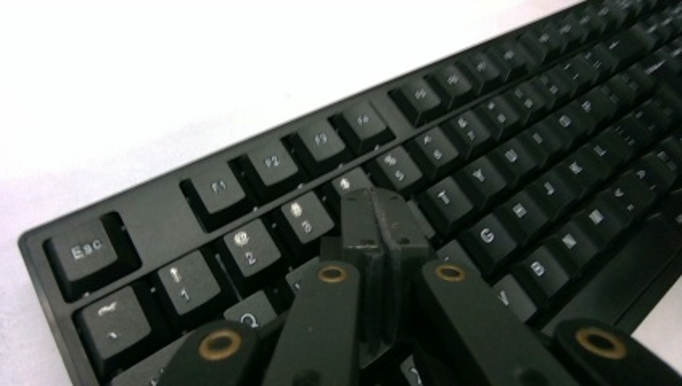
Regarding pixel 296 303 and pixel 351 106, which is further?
pixel 351 106

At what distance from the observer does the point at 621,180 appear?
14.3 centimetres

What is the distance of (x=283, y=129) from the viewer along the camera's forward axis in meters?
0.12

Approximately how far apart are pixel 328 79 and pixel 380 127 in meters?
0.05

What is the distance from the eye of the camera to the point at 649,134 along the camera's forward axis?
158 millimetres

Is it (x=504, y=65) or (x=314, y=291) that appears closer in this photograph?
(x=314, y=291)

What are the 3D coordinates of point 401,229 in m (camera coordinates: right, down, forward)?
(0.014, 0.008, 0.080)

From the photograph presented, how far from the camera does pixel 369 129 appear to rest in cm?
12.3

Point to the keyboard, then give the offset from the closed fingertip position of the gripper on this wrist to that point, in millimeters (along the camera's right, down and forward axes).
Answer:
(517, 161), offset (57, -18, 21)

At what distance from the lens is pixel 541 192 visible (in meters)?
0.13

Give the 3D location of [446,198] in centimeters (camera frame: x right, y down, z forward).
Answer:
(3.6, 0.2, 11.8)

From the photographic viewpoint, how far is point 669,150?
0.16 m

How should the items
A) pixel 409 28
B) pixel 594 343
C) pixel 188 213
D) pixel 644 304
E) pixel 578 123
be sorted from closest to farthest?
pixel 594 343 < pixel 188 213 < pixel 644 304 < pixel 578 123 < pixel 409 28

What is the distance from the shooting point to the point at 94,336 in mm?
84

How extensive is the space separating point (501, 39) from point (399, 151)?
0.303 feet

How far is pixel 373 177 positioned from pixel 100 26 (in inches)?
5.36

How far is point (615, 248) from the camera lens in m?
0.13

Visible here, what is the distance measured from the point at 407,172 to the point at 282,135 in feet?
0.15
